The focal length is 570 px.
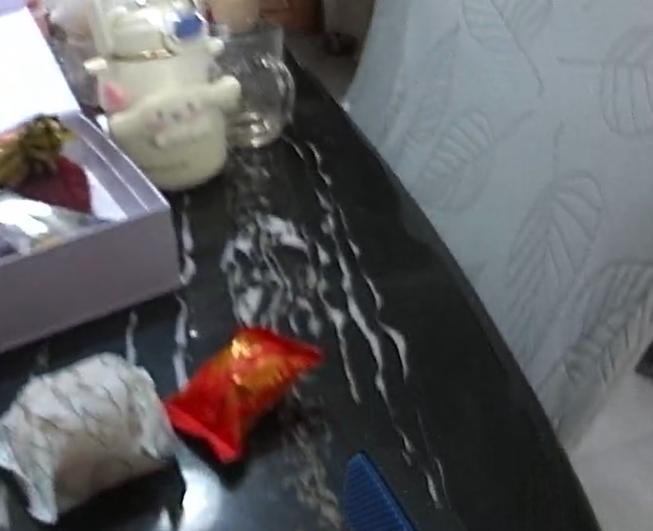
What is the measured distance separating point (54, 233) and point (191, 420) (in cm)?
16.1

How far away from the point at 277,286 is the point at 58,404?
0.174m

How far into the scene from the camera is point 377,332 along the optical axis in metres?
0.319

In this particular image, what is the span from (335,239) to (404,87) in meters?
0.284

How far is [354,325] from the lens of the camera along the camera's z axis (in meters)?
0.323

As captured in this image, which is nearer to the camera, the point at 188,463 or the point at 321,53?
the point at 188,463

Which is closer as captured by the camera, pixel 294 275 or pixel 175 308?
pixel 175 308

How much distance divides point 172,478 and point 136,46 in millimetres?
298

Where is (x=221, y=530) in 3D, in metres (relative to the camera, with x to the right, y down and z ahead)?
(-0.039, 0.110, 0.214)

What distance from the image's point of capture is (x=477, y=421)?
0.269m

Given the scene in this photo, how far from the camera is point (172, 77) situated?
0.385 metres

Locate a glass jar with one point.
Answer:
(254, 92)

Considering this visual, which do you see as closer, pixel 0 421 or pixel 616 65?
pixel 0 421

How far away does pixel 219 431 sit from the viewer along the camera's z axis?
242 millimetres

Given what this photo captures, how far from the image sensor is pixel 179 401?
0.847ft

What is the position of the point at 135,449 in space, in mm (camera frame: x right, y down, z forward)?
(-74, 74, 206)

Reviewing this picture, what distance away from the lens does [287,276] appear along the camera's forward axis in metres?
0.358

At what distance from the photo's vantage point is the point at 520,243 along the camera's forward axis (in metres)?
0.429
